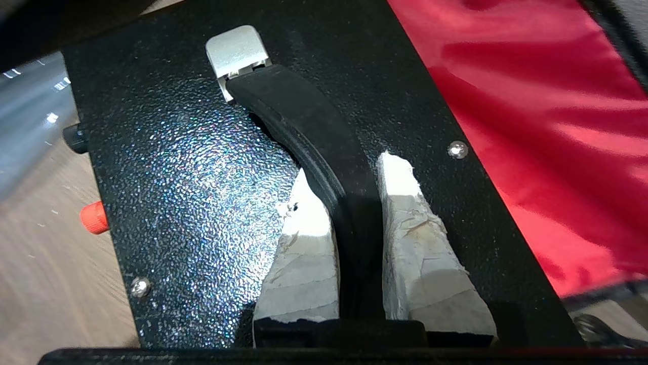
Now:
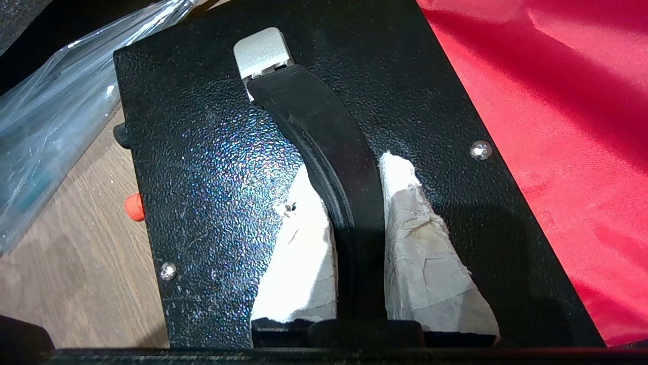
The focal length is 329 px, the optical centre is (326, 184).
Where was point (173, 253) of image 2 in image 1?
[146, 266]
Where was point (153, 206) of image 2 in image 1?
[119, 216]
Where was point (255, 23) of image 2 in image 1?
[227, 20]
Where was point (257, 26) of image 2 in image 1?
[230, 23]
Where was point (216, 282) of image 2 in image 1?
[197, 295]
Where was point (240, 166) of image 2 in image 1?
[217, 170]
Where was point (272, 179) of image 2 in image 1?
[254, 183]
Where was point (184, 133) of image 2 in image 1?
[152, 136]
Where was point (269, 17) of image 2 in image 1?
[242, 15]
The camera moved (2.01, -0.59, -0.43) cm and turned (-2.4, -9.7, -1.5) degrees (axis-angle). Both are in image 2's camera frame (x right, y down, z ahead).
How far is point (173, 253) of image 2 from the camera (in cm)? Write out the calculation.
Same point in image 1: (146, 266)
Lens distortion: small
Without the rotation = (146, 266) rotated by (2.4, 9.7, 1.5) degrees = (212, 242)
Parallax in x = 212 − 173 = 39 px
Pixels from centre = 212 − 326 = -114 px
Depth = (focal length × move right − pixels from centre × move ahead) / parallax = (329 × 2.01 − (-114) × (-0.43)) / 39 = (661.29 − 49.02) / 39 = 612.27 / 39 = 15.7 cm
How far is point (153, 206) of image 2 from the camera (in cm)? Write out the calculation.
Same point in image 1: (119, 216)
Lens distortion: small
Without the rotation = (119, 216) rotated by (2.4, 9.7, 1.5) degrees = (190, 196)
Parallax in x = 190 − 153 = 37 px
Pixels from centre = 190 − 326 = -136 px
Depth = (focal length × move right − pixels from centre × move ahead) / parallax = (329 × 2.01 − (-136) × (-0.43)) / 37 = (661.29 − 58.48) / 37 = 602.81 / 37 = 16.3 cm
